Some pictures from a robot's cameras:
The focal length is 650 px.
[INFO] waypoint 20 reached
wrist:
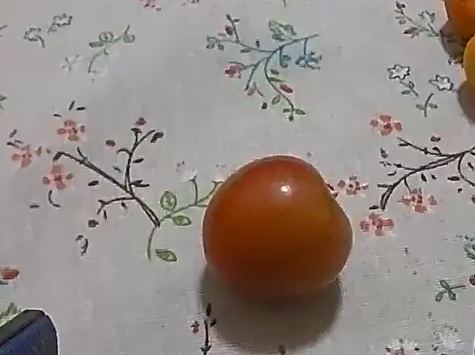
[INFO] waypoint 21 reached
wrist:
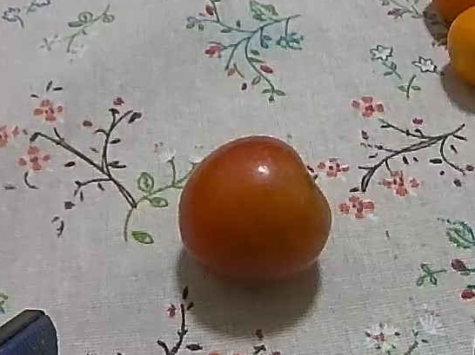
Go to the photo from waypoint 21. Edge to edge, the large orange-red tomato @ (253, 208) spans 4.0 centimetres.
